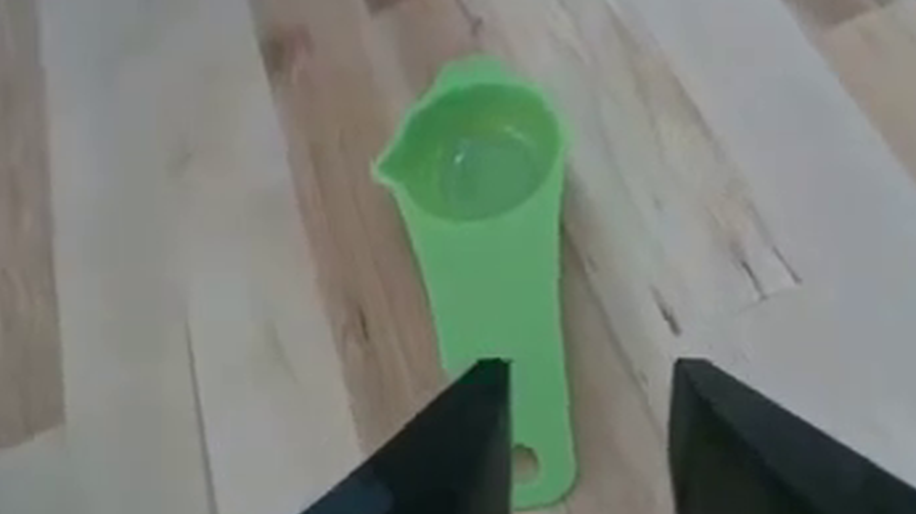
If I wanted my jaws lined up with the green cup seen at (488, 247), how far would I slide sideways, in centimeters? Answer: The arm's lateral step to align the jaws with the green cup seen at (488, 247) is 1.7 cm to the left.
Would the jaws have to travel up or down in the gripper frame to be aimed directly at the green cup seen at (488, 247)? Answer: In the tool frame, pointing straight at the green cup seen at (488, 247) requires the gripper to move down.
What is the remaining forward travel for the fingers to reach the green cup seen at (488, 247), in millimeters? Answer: Along where the gripper points, the separation between its tips and the green cup seen at (488, 247) is 129 mm.
